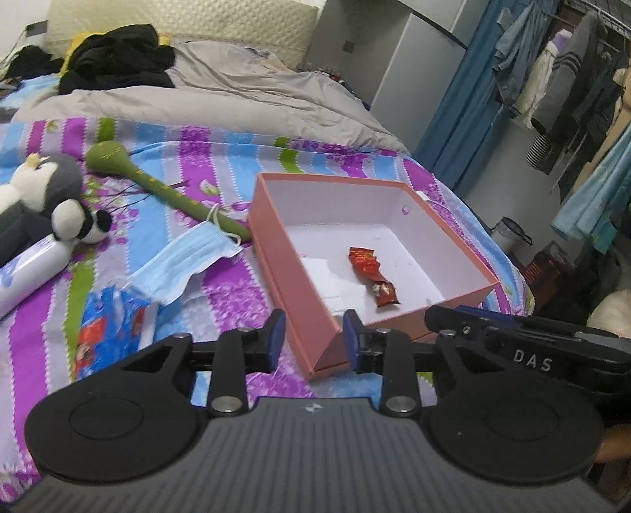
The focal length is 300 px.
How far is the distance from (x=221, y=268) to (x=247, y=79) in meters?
0.839

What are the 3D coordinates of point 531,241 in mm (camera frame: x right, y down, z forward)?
(1660, -44, 1824)

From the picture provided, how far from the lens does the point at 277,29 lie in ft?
5.188

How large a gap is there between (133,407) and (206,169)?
2.096 ft

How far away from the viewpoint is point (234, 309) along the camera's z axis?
39.4 cm

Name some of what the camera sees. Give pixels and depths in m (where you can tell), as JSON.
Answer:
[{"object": "white pack", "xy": [31, 272]}, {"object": "blue-and-red packet", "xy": [114, 331], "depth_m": 0.268}]

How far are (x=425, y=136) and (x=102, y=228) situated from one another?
102.84 inches

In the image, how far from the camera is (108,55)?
0.673 metres

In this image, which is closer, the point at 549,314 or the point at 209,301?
the point at 209,301

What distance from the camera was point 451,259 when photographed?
531 millimetres

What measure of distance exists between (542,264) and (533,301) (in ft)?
3.042

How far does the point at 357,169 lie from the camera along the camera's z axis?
2.838ft

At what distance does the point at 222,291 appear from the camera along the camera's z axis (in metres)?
0.420

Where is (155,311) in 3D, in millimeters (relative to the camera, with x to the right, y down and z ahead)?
(-209, 83, 340)

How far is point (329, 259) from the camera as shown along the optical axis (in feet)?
1.784

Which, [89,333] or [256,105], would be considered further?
[256,105]

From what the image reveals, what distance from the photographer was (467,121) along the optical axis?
202.5 cm

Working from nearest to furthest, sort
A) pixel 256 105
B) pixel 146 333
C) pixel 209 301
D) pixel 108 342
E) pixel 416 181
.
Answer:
pixel 108 342, pixel 146 333, pixel 209 301, pixel 256 105, pixel 416 181
